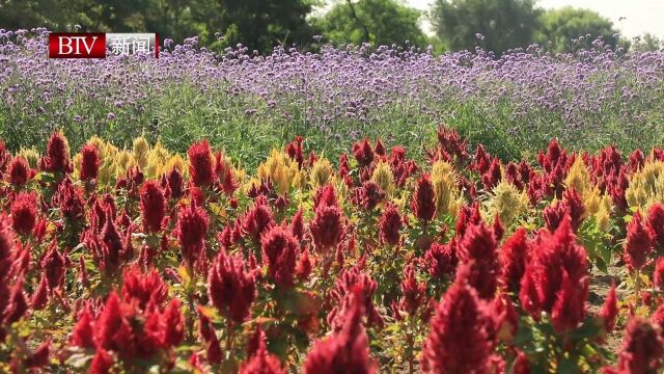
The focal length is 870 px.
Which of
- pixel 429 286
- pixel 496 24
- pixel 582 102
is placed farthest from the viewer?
pixel 496 24

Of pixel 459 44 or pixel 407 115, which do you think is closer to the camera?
pixel 407 115

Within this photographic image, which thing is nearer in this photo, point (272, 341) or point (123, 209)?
point (272, 341)

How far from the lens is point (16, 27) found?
3916cm

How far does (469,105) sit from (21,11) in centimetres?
3124

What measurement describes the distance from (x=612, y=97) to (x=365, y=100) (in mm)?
4162

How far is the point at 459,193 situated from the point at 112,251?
4.24 metres

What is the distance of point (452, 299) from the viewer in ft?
6.10

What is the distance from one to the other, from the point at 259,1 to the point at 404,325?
41.0 m

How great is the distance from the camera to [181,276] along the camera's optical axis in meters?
3.79

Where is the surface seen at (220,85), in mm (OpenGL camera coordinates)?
(-1585, 1437, -12359)

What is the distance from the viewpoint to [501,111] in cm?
1242

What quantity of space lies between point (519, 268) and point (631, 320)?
776 mm

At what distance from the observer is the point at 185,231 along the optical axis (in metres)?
3.32

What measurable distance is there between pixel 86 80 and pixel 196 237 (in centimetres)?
869

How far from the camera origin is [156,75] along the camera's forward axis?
11938 millimetres

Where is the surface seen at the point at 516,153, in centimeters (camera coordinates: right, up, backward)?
(247, 45, -1168)

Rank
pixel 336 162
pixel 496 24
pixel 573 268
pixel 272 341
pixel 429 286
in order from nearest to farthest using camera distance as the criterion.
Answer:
pixel 573 268, pixel 272 341, pixel 429 286, pixel 336 162, pixel 496 24

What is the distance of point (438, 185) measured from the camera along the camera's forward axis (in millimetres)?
5531

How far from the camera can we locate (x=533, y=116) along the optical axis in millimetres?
12398

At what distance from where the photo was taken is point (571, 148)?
38.8 ft

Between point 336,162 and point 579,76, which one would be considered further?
point 579,76

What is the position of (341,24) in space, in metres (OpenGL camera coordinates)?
(0.77, 12.68, -67.94)
